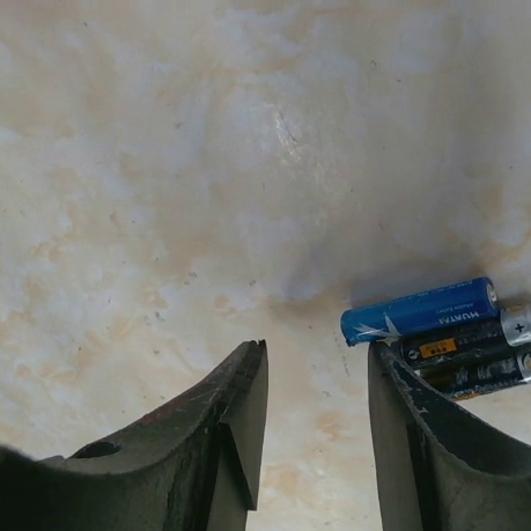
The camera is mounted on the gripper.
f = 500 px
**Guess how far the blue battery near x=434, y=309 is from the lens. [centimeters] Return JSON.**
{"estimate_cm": 13}

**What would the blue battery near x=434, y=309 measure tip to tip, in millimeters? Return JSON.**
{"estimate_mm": 43}

